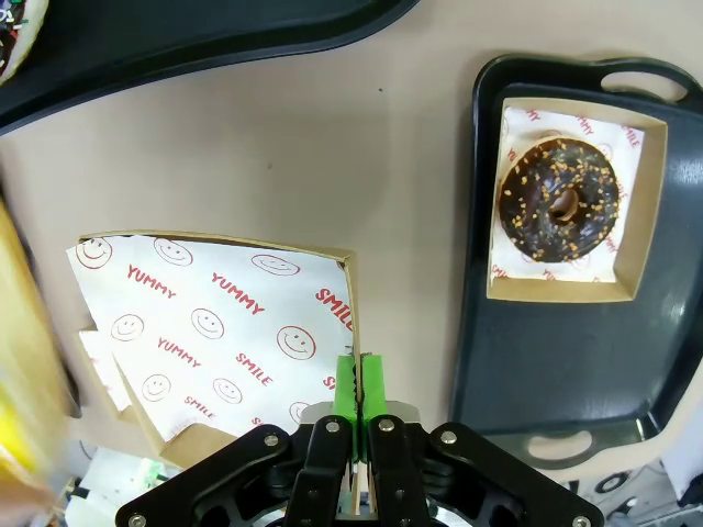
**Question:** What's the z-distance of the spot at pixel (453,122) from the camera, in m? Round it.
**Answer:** 0.26 m

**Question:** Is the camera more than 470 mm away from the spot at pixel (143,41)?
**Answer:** no

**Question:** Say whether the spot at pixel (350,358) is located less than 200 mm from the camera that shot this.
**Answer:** yes

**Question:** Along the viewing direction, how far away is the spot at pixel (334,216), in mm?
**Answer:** 306 mm

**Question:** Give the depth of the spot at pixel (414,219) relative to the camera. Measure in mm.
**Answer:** 301 mm

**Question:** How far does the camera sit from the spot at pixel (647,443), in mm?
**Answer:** 406 mm

